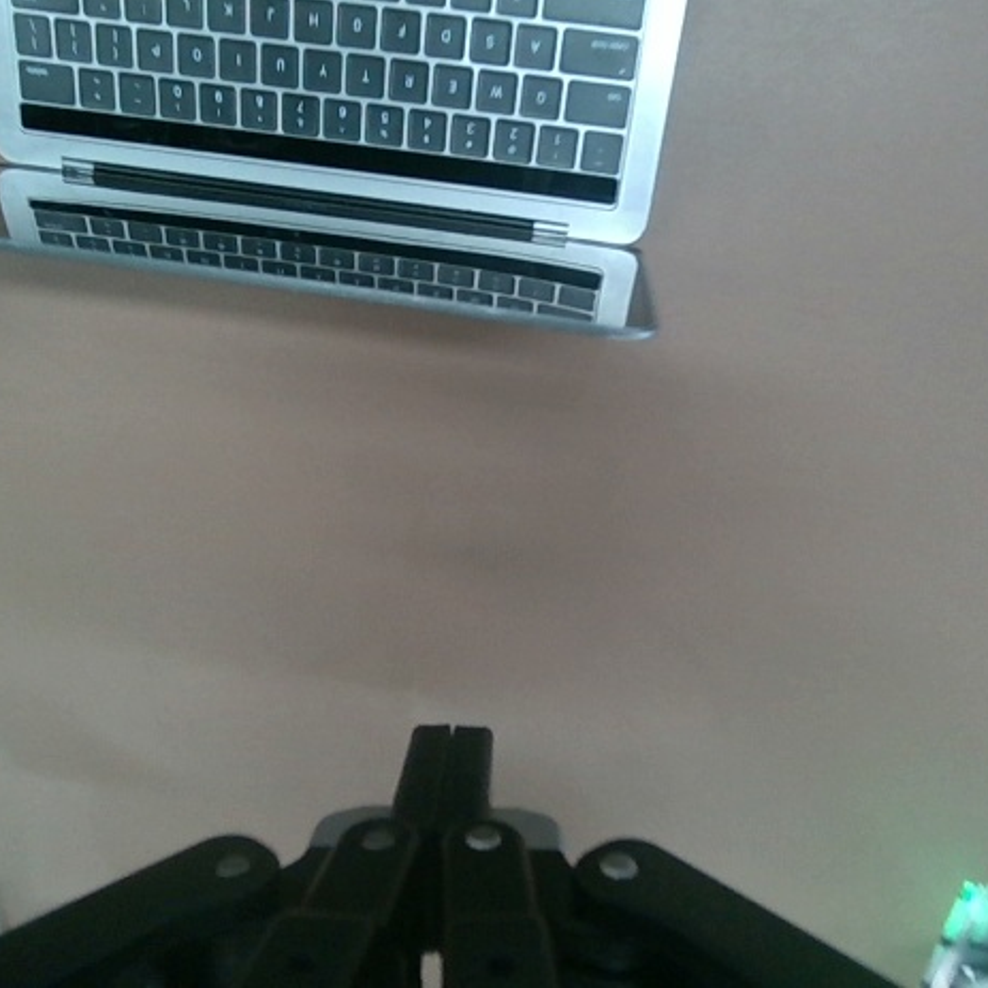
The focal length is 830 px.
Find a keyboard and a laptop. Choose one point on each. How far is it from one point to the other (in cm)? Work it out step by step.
Keyboard: pixel (498, 71), depth ≈ 34.0 cm
Laptop: pixel (432, 135), depth ≈ 35.2 cm
Difference across the image ≈ 3.6 cm
Depth difference = 35.2 - 34.0 = 1.2 cm
Straight-line distance = √(difference across the image² + depth difference²) = √(3.6² + 1.2²) = 3.8 cm
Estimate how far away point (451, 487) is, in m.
0.420
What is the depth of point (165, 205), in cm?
38.0
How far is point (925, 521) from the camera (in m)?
0.397
